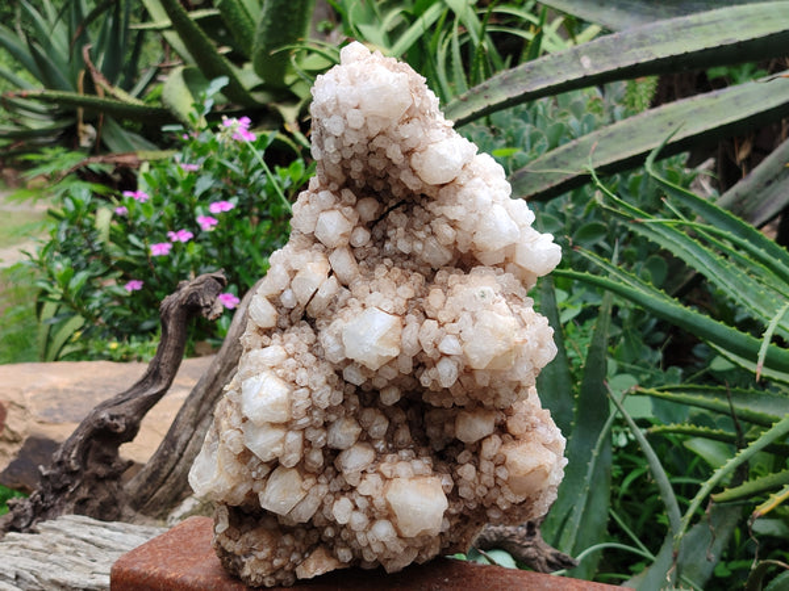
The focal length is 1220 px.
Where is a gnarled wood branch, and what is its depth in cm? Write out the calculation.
Location: (525, 547)
Opposite edges: (481, 531), (577, 565)
Apparent span = sqrt((577 - 481)**2 + (565 - 531)**2) = 102 px
True span ~ 6.7 cm
Depth = focal length * true span / apparent span = 1220 * 6.7 / 102 = 80.1 cm
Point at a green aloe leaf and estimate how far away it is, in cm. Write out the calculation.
Location: (587, 457)
Opposite edges: (573, 575), (608, 294)
Apparent span = sqrt((608 - 573)**2 + (575 - 294)**2) = 283 px
True span ~ 19.6 cm
Depth = focal length * true span / apparent span = 1220 * 19.6 / 283 = 84.5 cm
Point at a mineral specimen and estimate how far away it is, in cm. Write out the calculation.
Location: (387, 351)
Opposite edges: (347, 564), (422, 79)
Apparent span = sqrt((422 - 347)**2 + (564 - 79)**2) = 491 px
True span ~ 26.0 cm
Depth = focal length * true span / apparent span = 1220 * 26.0 / 491 = 64.6 cm
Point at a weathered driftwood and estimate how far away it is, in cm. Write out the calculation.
Location: (187, 428)
Opposite edges: (145, 512), (255, 284)
Apparent span = sqrt((255 - 145)**2 + (512 - 284)**2) = 253 px
True span ~ 19.2 cm
Depth = focal length * true span / apparent span = 1220 * 19.2 / 253 = 92.6 cm
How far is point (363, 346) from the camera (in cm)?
62.3
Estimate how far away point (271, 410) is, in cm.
62.6
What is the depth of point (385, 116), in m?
0.626
